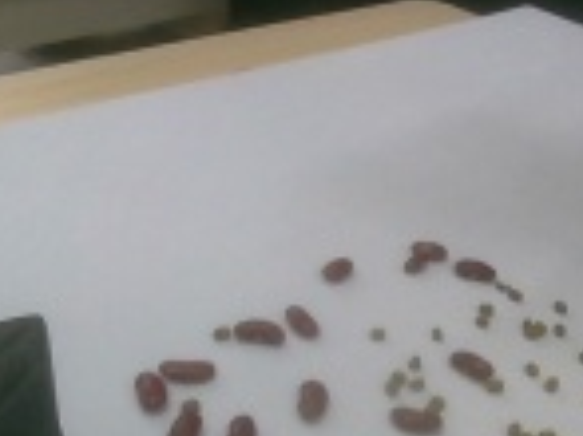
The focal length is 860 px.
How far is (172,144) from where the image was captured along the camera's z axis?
0.42m

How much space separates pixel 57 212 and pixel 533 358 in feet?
0.64

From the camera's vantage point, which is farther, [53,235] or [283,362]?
[53,235]

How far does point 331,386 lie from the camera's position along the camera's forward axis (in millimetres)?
276

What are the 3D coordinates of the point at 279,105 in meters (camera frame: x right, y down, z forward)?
(-0.005, -0.059, 0.467)

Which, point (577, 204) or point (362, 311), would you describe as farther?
point (577, 204)

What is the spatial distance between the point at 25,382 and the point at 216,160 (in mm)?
327

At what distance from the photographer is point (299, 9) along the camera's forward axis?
60.07 inches

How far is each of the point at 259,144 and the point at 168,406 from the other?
187 millimetres

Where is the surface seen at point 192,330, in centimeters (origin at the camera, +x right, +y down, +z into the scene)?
(-3.3, 3.9, 29.6)

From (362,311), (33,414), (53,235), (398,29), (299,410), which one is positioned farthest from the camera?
(398,29)

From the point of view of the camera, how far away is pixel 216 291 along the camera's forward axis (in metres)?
0.32

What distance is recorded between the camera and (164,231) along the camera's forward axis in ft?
1.15

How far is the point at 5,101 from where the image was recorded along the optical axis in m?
0.49

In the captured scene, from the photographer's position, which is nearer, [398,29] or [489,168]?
[489,168]

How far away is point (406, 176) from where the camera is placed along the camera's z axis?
16.02 inches

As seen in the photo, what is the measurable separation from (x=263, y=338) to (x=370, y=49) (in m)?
0.31

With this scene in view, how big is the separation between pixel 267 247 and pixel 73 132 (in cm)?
12.8

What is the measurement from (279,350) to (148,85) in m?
0.28

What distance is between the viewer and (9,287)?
0.31 meters

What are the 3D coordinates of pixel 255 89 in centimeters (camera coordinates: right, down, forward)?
(-1.8, -6.9, 48.2)

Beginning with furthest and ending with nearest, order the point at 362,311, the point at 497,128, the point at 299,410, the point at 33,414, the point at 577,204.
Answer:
the point at 497,128
the point at 577,204
the point at 362,311
the point at 299,410
the point at 33,414

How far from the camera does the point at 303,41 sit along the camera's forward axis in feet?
2.00
